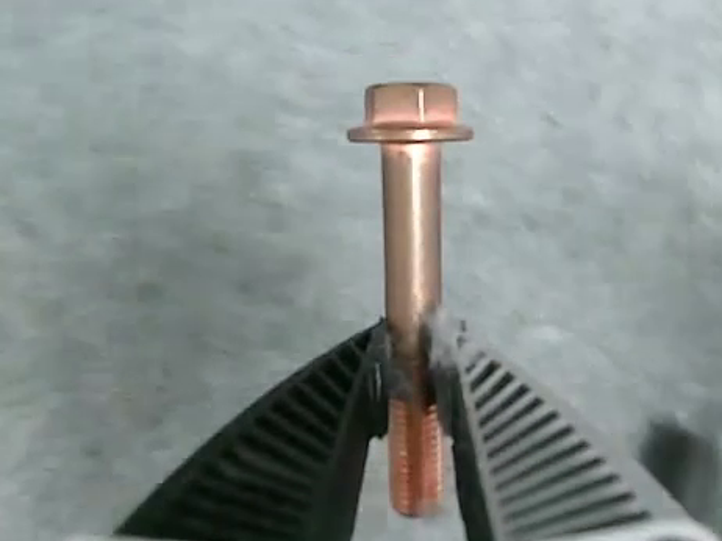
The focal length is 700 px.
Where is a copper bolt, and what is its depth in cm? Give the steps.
Pixel: (411, 219)
Edges: (410, 83), (410, 515)
Size in pixels = 515 - 83 = 432 px
Physical size ≈ 8.1 cm
Distance = focal length * physical size / size in pixels = 700 * 8.1 / 432 = 13.1 cm
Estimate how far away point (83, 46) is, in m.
0.36
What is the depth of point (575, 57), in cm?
33.9
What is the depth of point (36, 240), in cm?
31.3
